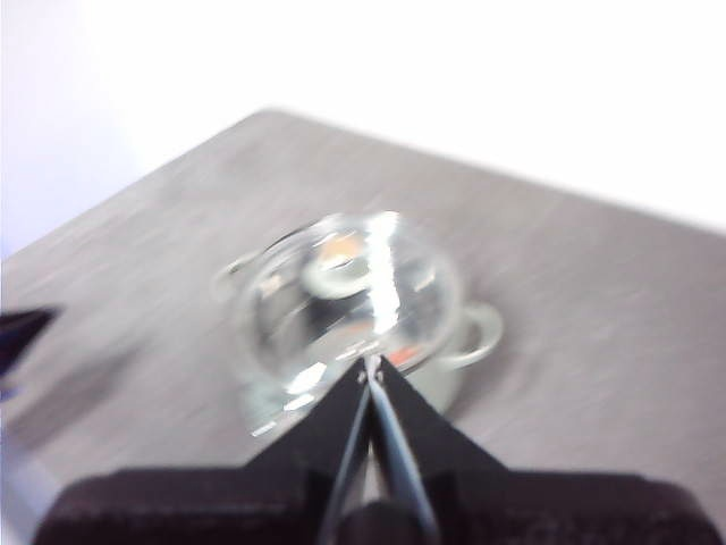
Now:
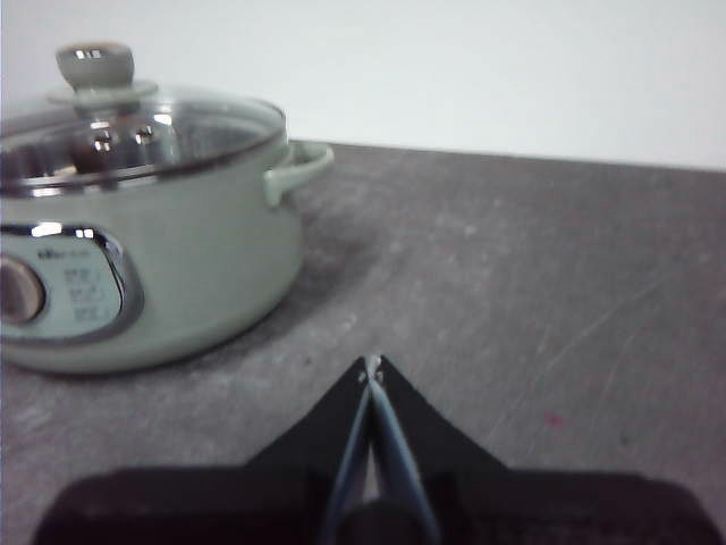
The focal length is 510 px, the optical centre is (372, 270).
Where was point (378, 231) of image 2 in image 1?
[522, 318]
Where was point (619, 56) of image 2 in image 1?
out of view
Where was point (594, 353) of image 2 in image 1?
hidden
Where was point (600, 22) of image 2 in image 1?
out of view
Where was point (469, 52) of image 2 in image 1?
[645, 119]
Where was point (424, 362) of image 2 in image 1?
hidden
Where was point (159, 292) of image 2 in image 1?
hidden
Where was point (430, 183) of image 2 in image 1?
[578, 253]
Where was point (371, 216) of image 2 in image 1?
[518, 296]
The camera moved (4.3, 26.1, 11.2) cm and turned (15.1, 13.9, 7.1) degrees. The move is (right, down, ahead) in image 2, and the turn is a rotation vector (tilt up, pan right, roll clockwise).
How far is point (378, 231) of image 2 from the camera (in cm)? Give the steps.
In image 1: (522, 318)
Lens distortion: small
Without the rotation = (522, 318) rotated by (-15.1, -13.9, -7.1) degrees = (412, 443)
Parallax in y = 443 − 231 = 212 px
Pixels from centre = 443 − 270 = 173 px
Depth = (focal length × move down − pixels from centre × move ahead) / parallax = (510 × 26.1 − 173 × 11.2) / 212 = (13311 − 1937.6) / 212 = 11373.4 / 212 = 53.6 cm
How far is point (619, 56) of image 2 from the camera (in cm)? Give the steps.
In image 1: out of view, so can't triangulate
Estimated depth ≈ 65.4 cm
